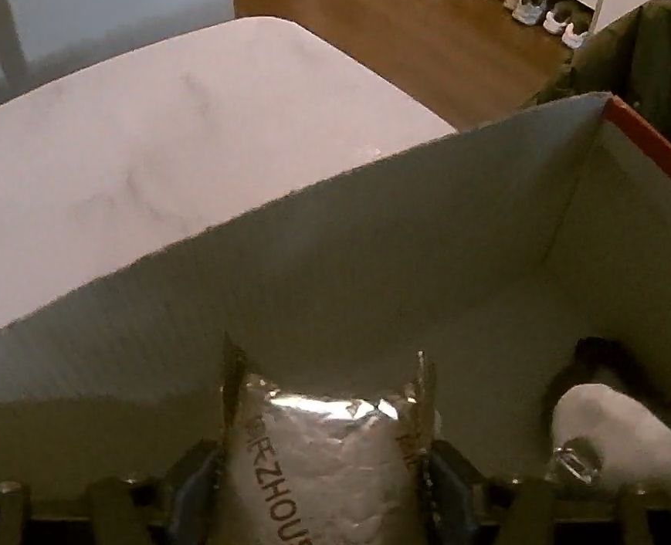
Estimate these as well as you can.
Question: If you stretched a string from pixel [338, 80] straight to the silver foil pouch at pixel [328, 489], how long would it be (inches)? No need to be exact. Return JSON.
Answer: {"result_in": 12}

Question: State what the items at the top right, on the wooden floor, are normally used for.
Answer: Wearing on the feet

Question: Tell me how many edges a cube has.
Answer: A cube has twelve edges.

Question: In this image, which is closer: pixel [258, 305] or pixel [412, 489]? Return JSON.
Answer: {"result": "pixel [412, 489]"}

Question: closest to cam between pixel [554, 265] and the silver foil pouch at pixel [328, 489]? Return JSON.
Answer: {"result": "silver foil pouch at pixel [328, 489]"}

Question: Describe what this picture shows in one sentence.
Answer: A shiny silver packet with dark lettering is between the gripper's jaws at an open box beside a white marbled surface, with some shoes on a wooden floor in the background.

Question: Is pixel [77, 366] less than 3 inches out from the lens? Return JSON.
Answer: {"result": false}

